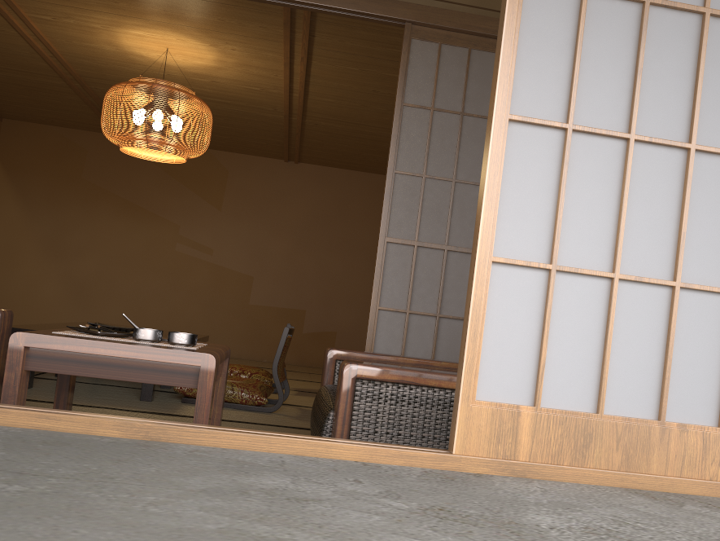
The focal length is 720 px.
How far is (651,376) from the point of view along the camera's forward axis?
10.7 ft

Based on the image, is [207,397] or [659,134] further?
[659,134]

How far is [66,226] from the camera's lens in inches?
343

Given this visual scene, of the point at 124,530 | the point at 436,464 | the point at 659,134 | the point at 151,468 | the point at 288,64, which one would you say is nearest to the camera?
the point at 124,530

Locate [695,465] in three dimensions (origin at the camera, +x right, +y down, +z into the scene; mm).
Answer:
(682, 396, 1438)

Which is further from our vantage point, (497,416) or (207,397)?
(207,397)

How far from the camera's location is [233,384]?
14.8 feet

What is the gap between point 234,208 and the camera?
8.93 metres

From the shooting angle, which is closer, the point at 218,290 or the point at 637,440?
the point at 637,440

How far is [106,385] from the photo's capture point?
4849 millimetres

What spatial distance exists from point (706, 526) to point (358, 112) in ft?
18.9

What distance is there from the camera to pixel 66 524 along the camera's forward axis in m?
0.80

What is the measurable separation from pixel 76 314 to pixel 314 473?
816cm

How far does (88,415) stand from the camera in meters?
1.33

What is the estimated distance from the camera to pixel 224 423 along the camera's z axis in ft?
12.8

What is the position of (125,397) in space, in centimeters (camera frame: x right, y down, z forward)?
(-144, 78, 443)

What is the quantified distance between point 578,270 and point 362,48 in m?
3.92

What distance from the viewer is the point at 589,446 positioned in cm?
142

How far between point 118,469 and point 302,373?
6.77 meters

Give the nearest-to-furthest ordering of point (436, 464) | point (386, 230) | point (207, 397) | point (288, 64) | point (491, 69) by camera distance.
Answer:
point (436, 464), point (207, 397), point (386, 230), point (491, 69), point (288, 64)

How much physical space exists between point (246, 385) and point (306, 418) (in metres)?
0.44

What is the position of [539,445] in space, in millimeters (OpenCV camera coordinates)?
(356, 345, 1406)

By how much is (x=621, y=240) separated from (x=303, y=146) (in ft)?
22.7
